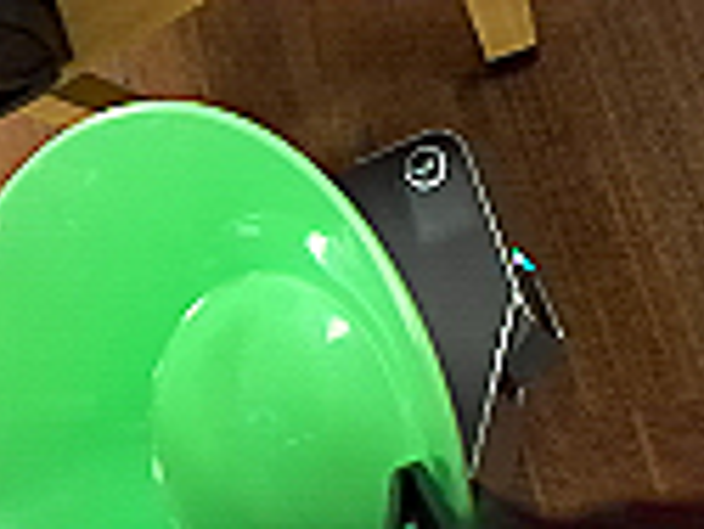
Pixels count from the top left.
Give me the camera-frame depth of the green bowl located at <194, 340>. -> 19.3 centimetres
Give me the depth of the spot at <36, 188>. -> 16.7 centimetres
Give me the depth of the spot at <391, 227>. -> 67.1 centimetres
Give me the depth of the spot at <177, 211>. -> 17.7 centimetres
